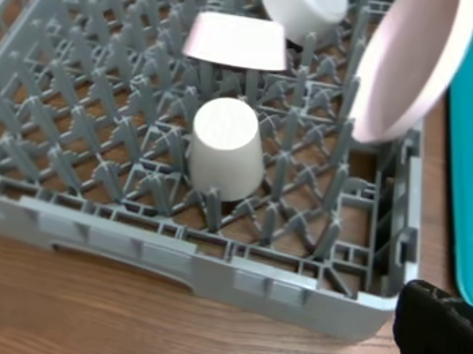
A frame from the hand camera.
**Question:** Lateral offset direction of the cup at [228, 168] relative to the TCP: left or right?
**Answer:** right

**Question:** Given the gripper's current pointing direction, how far ahead of the fingertips is the cup at [228, 168]? Roughly is fine.
**Answer:** 27 cm

